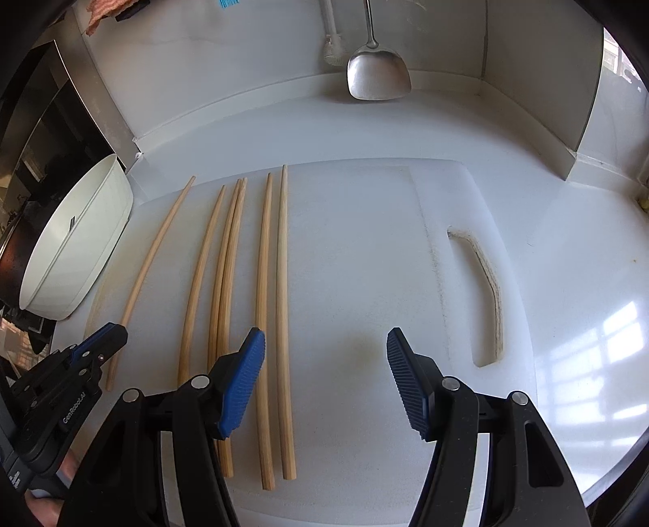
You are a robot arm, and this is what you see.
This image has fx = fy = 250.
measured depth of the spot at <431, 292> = 14 centimeters
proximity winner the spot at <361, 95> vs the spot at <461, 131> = the spot at <461, 131>
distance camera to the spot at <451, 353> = 12 centimeters
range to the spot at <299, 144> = 26 centimeters
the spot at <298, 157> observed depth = 24 centimeters
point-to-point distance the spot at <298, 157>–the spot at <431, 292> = 19 centimeters
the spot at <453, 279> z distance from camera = 14 centimeters
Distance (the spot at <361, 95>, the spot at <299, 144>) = 15 centimeters
